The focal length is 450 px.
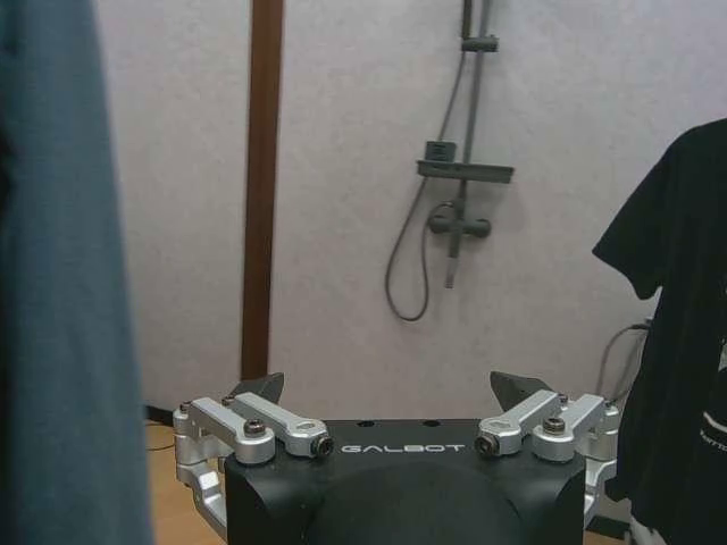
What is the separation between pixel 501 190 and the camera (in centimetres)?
133.2

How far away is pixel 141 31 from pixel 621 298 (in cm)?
183.5

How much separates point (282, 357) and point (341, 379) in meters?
0.226

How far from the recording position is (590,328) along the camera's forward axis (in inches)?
52.67

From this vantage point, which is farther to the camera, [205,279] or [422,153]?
[205,279]

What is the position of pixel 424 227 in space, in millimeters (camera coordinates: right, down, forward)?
(184, -157, 1391)

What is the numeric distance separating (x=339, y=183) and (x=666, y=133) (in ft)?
3.089

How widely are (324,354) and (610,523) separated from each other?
3.410 ft

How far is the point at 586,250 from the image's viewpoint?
127.7cm

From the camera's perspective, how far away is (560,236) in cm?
131.6

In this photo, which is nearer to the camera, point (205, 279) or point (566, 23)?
point (566, 23)

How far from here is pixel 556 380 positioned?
4.540ft

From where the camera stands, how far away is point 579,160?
4.174 ft

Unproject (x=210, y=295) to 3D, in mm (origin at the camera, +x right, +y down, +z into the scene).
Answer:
(-571, 66, 1648)

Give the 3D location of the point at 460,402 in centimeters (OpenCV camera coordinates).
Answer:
(31.4, 40.9, 146.3)

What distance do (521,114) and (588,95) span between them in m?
0.183

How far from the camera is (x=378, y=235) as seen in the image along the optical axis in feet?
4.709

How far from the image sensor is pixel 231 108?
1503mm

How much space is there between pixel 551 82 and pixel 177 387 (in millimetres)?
1683

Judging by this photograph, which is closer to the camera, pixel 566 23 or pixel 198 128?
pixel 566 23

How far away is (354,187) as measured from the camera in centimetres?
143.0
